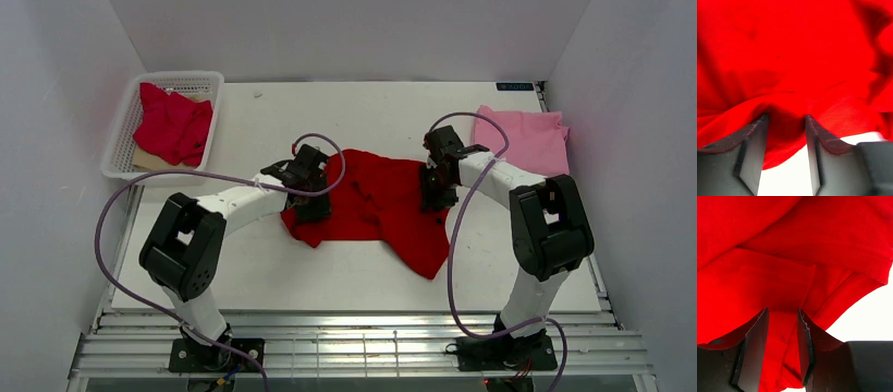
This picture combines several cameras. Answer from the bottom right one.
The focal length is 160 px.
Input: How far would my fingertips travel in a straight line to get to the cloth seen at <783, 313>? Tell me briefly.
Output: 8 mm in a straight line.
